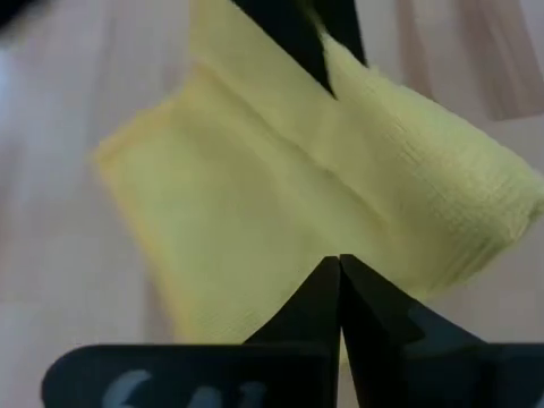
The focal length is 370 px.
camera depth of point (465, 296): 0.12 metres
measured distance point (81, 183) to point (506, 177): 0.19 metres
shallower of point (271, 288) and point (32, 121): Point (271, 288)
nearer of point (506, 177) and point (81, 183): Point (506, 177)
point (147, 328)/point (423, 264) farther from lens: Point (147, 328)
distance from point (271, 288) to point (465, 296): 0.07 metres
